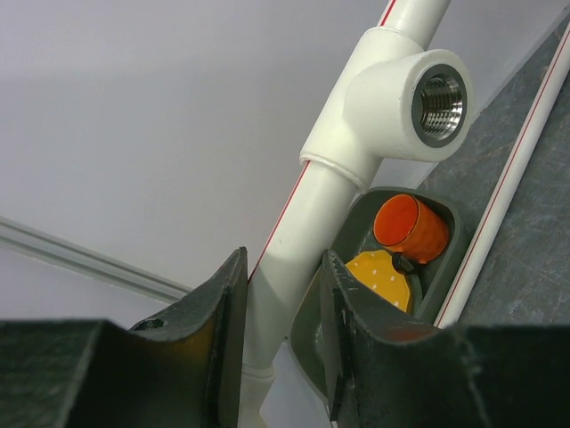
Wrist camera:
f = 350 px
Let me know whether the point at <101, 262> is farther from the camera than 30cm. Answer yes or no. Yes
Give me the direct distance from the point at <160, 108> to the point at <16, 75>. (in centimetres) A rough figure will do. Roughly 18cm in a straight line.
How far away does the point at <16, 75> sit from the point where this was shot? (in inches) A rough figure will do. Close to 18in.
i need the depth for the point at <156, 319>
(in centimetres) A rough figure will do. 8cm.
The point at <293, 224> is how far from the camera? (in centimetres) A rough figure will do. 14cm or so.
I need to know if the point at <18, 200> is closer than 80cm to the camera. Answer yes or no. Yes
